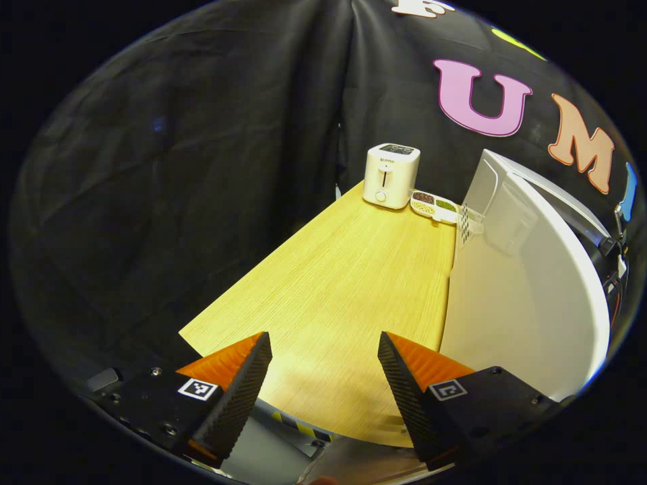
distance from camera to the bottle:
Not in this picture.
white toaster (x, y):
(391, 174)
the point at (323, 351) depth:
0.255 metres.
